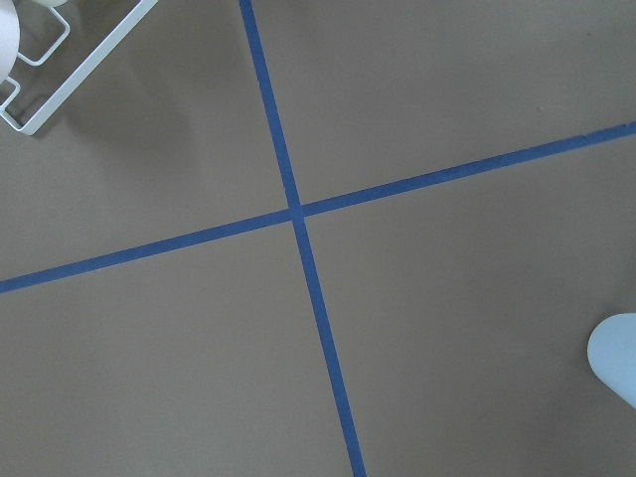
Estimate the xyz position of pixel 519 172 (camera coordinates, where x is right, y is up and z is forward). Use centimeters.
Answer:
(15.8, 5.4, 36.3)

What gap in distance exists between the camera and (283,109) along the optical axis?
377 mm

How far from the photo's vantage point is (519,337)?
14.15 inches

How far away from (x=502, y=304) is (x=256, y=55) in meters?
0.281

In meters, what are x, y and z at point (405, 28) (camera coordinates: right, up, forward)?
(0.070, 0.172, 0.372)

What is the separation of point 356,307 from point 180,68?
0.245 meters

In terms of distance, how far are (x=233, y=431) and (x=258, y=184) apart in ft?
0.660

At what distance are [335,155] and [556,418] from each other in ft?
0.881

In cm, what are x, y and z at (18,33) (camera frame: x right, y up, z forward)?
(-19.5, 13.5, 29.8)

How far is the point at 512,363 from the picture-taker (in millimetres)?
359

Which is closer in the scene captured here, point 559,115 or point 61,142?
point 559,115

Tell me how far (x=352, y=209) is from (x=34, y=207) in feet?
0.876

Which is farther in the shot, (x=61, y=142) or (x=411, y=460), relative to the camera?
(x=61, y=142)

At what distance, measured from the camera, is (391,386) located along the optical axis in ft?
1.198

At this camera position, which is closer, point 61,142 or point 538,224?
point 538,224

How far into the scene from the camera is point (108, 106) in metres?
0.386

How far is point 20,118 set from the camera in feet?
1.281

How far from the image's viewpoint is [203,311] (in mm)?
377

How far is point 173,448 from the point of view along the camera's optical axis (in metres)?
0.376

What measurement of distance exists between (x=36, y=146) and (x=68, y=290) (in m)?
0.125

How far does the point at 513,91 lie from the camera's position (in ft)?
1.198
